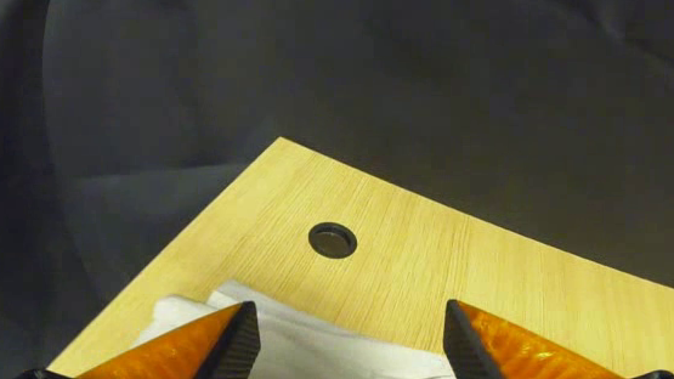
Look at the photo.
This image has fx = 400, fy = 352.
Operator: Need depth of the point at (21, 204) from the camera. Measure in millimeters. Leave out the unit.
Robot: 455
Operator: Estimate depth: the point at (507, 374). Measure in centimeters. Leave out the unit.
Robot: 9.4
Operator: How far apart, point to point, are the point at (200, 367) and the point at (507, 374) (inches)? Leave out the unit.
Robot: 3.5
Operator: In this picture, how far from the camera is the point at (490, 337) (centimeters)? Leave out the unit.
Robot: 11.8
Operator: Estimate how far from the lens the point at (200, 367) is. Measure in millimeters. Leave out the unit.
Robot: 100
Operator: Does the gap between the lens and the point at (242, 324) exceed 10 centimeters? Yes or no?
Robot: yes
